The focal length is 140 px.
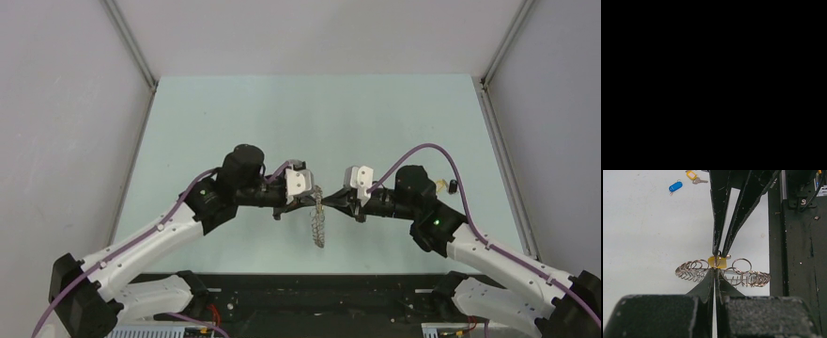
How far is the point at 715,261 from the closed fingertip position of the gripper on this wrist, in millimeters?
20

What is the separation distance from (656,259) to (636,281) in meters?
0.083

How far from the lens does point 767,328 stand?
0.030 m

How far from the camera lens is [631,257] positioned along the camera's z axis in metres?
0.416

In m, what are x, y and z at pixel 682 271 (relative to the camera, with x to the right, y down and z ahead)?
(-0.050, 0.024, 0.202)

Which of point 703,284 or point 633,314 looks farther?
point 703,284

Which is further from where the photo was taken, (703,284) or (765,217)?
(765,217)

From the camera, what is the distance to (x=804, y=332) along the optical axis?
3.0 centimetres

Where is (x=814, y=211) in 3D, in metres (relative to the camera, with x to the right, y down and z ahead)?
(0.261, -0.115, 0.360)

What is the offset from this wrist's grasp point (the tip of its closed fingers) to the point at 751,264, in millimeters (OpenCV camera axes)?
(93, 6, 205)

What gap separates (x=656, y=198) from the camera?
1.529 ft

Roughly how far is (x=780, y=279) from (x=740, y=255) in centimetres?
11.4

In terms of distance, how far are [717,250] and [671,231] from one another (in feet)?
0.991

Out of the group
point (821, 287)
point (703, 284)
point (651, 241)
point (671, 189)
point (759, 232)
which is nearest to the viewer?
point (703, 284)

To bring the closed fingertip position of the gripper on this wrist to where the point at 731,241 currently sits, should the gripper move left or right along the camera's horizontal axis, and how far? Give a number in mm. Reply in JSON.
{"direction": "right", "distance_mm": 18}

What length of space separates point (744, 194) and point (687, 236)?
313 millimetres

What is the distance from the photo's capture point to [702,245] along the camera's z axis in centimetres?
39.0

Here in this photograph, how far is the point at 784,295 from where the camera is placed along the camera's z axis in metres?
0.322

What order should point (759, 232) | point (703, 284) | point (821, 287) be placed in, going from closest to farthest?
point (703, 284) → point (821, 287) → point (759, 232)

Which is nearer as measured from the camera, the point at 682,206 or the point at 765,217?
the point at 765,217

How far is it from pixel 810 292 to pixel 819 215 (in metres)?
0.203

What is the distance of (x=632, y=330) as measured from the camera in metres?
0.030

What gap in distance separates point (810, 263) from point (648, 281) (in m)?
0.429

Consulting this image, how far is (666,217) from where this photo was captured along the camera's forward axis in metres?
0.437

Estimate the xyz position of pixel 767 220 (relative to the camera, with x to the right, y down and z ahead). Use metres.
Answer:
(0.144, -0.098, 0.381)

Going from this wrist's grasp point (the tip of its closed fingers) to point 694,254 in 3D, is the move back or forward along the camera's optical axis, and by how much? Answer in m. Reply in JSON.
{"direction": "forward", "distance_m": 0.237}

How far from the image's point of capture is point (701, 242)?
0.393 metres
